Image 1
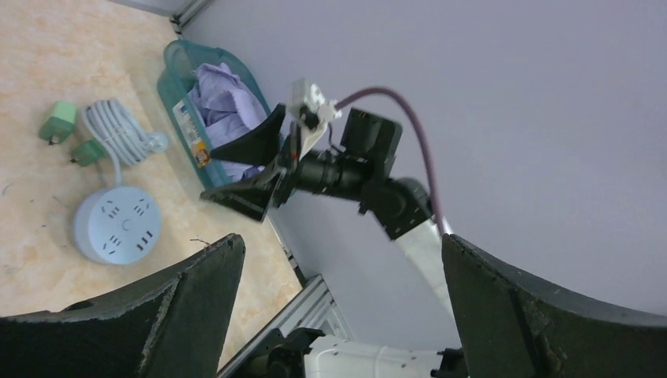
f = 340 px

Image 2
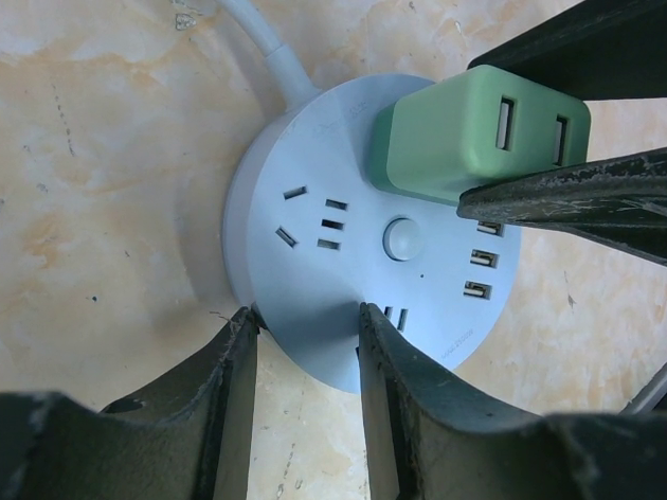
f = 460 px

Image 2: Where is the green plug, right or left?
Right

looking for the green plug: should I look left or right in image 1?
Left

